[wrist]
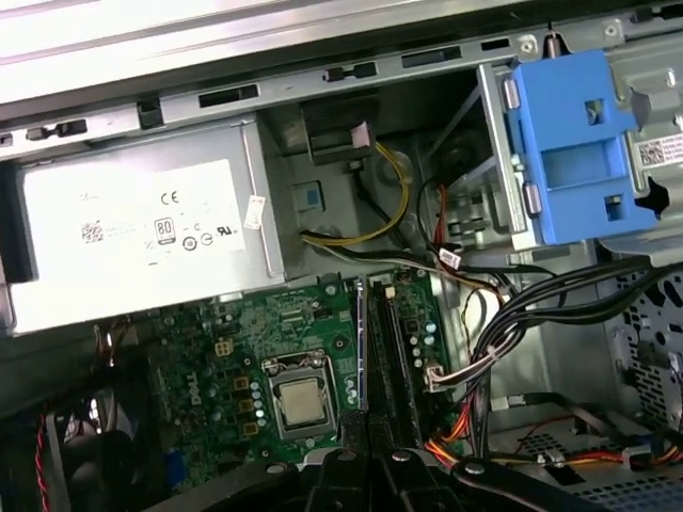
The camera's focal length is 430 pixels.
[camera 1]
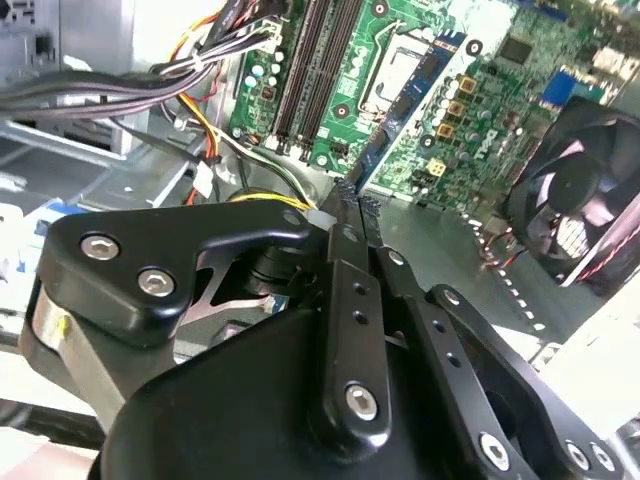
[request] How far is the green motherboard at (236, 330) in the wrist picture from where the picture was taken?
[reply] Approximately 0.337 meters.
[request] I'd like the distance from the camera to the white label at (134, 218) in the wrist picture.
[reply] Estimated at 0.197 meters.
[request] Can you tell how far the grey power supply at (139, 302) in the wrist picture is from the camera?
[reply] 0.198 meters, roughly.
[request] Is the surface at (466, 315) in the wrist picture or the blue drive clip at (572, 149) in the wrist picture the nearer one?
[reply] The blue drive clip at (572, 149) in the wrist picture is nearer the lens.
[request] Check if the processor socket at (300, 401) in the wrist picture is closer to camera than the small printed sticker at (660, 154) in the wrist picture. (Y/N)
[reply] N.
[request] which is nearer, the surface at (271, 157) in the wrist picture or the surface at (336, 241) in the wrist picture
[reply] The surface at (271, 157) in the wrist picture is nearer the lens.
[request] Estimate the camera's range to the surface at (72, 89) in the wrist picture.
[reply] It's about 0.179 meters away.
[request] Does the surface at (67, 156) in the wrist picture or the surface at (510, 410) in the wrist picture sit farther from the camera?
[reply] The farther one is the surface at (510, 410) in the wrist picture.
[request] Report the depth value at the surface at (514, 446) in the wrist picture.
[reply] Maybe 0.315 meters.
